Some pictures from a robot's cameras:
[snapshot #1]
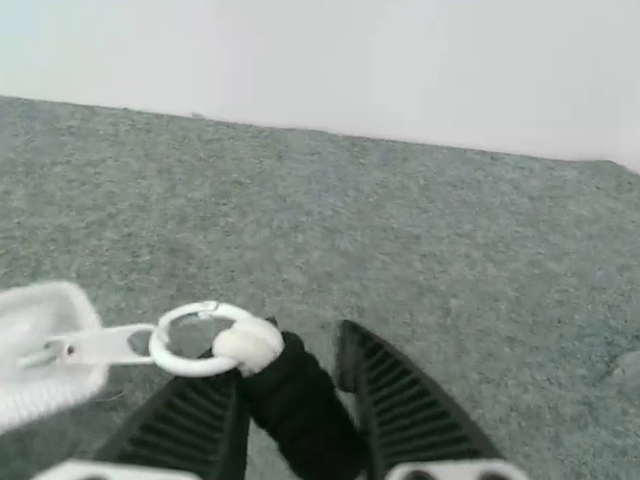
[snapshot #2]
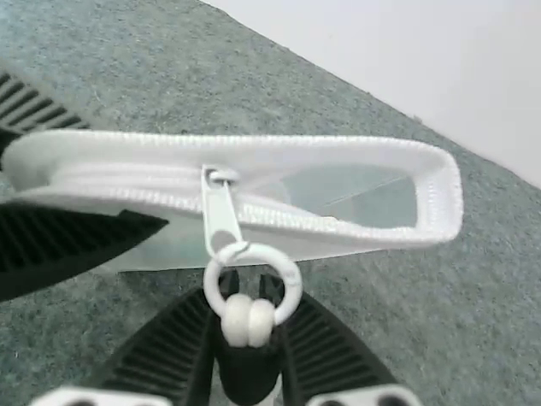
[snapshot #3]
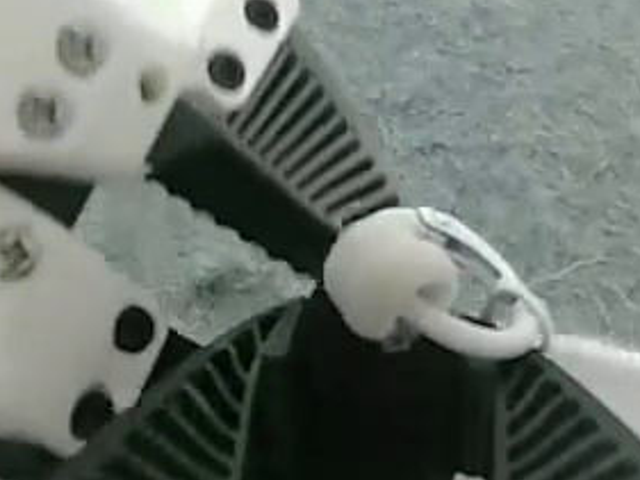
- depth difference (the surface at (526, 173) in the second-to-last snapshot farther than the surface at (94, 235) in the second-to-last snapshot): 40.2 centimeters
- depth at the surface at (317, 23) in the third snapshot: 49.5 centimeters
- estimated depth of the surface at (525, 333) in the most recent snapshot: 12.1 centimeters
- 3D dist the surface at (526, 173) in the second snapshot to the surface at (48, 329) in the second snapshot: 57.3 centimeters
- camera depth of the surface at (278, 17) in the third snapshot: 14.5 centimeters
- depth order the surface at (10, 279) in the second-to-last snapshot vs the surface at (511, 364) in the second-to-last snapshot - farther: The surface at (511, 364) in the second-to-last snapshot
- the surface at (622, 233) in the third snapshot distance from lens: 44.3 centimeters
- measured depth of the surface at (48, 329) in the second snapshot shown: 25.5 centimeters
